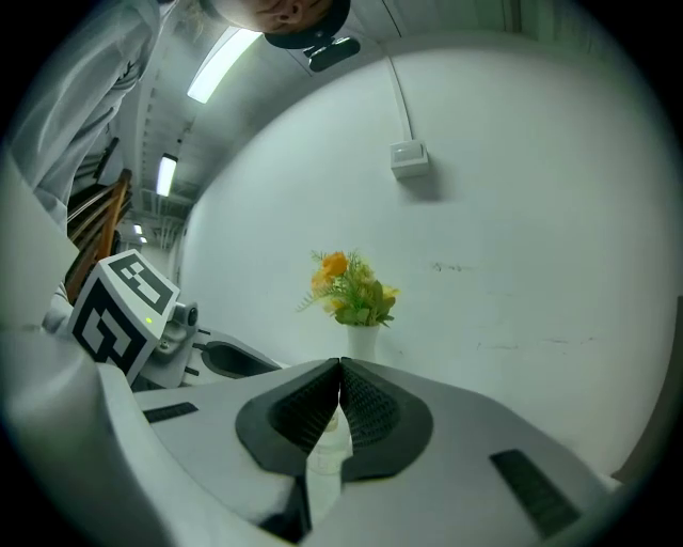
1. Estimate the camera's range to the vase at x=363, y=345. (Unit: centimeters) Leave out the unit.
23.5
2. Estimate the distance between the camera and the spot at x=249, y=151. (Unit: centimeters) Leave out the unit.
94.0
3. How far does the vase at x=363, y=345 sit from the spot at x=226, y=168 (centimeters)? Leave out the unit.
180.2
4. Does the spot at x=226, y=168 appear deeper in the image than the spot at x=380, y=191?
yes
5. how about the spot at x=429, y=278, is it farther than 14cm from the camera
yes
6. Quick one: depth of the spot at x=454, y=360 (centimeters)? Leave out the unit.
25.3
